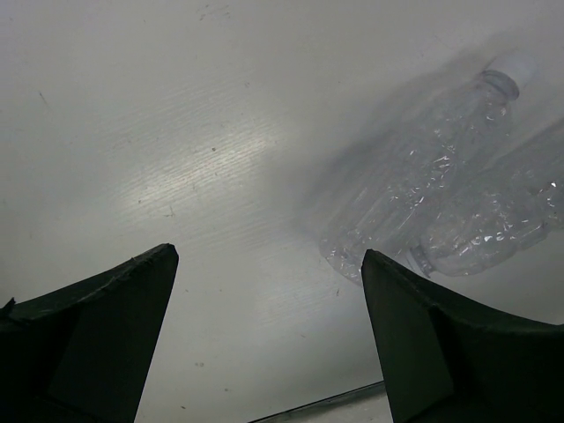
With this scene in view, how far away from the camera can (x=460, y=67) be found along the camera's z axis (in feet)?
0.936

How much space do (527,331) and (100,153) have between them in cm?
33.5

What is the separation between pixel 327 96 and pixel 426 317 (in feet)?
0.805

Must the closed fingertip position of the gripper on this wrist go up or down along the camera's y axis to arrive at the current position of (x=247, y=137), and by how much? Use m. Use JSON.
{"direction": "up", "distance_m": 0.085}

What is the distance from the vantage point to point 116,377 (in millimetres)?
99

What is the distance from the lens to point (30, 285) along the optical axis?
1.121ft

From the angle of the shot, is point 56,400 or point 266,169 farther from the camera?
point 266,169

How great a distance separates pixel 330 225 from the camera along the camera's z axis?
1.040 ft

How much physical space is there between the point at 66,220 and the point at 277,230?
7.89 inches

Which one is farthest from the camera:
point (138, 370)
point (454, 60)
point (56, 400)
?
point (454, 60)

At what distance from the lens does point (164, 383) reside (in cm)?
36.1

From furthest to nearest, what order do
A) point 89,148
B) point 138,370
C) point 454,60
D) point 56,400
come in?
point 89,148, point 454,60, point 138,370, point 56,400

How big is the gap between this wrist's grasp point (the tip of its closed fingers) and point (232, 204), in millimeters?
174

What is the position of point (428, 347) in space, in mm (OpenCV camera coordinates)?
(35, 32, 82)

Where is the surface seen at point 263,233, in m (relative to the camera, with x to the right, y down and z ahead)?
(-0.018, 0.018, 0.321)

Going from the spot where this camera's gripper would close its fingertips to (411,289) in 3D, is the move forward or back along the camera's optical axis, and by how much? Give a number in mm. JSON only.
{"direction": "back", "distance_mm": 53}

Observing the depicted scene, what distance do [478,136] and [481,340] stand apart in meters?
0.285

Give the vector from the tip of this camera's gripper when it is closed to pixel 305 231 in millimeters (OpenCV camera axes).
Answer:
(27, -1, 170)

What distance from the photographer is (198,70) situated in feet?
0.960

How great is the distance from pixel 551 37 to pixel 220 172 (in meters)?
0.295

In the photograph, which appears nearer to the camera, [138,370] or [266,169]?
[138,370]

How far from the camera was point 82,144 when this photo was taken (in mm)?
309

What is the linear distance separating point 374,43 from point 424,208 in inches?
5.79

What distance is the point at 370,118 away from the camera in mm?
296

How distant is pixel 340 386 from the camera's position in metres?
0.354

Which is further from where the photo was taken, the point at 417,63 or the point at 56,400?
the point at 417,63

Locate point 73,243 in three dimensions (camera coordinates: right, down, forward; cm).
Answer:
(-20.1, 2.8, 33.1)
